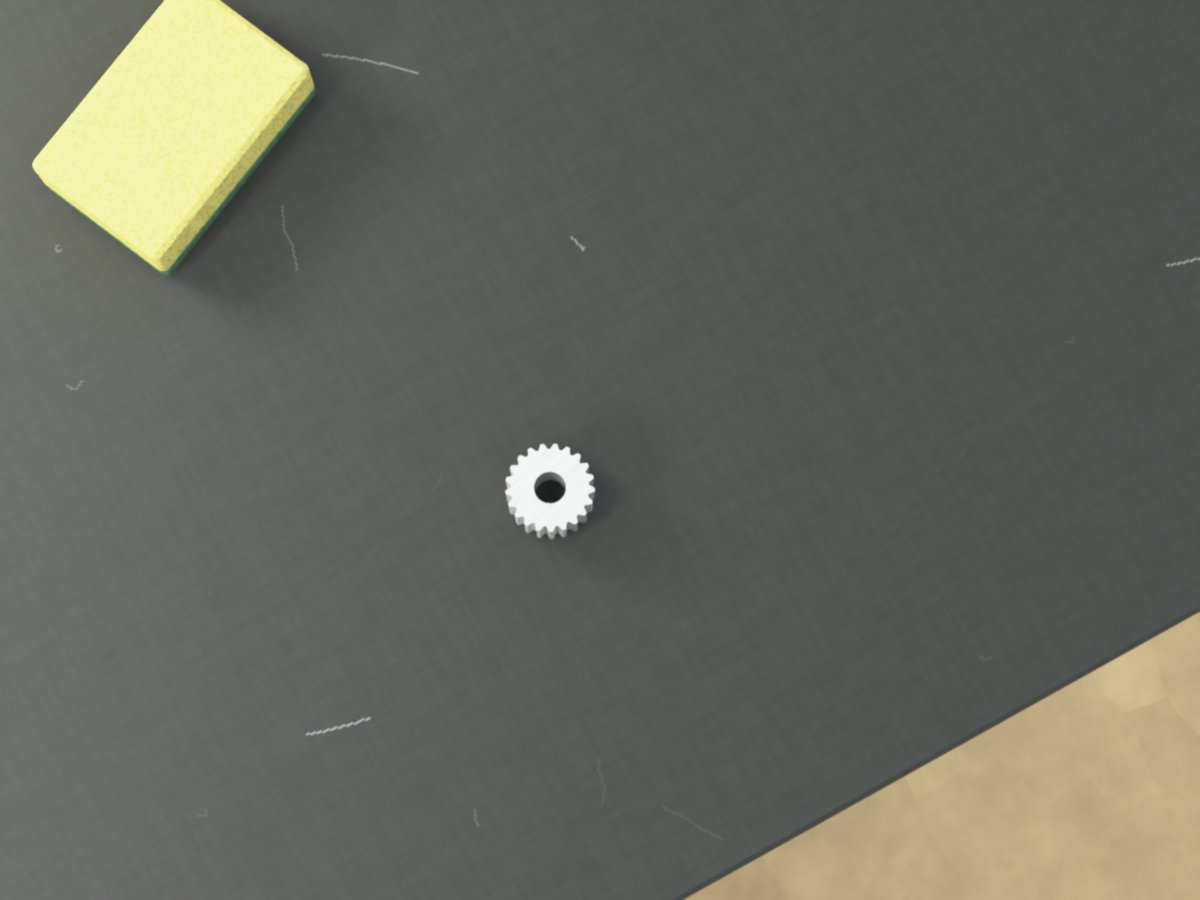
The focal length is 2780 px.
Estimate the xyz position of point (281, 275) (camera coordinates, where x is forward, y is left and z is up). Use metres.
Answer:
(1.000, 0.114, 0.063)

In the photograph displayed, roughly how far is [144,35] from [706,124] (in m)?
0.203

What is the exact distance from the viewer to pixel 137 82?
3.221 feet

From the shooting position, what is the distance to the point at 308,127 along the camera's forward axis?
1.009 metres

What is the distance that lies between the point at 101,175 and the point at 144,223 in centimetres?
2.3

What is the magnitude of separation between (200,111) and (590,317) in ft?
0.512

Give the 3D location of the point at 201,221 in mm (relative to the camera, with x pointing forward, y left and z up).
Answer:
(989, 142, 81)

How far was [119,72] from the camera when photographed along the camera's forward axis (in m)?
0.982

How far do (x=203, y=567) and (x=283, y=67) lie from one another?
0.587ft

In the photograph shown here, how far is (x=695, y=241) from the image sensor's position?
1003 millimetres

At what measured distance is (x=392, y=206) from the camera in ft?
3.295

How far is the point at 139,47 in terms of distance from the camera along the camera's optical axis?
0.984 meters

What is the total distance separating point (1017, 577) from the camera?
0.984 meters

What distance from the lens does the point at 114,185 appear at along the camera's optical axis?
97.6 centimetres
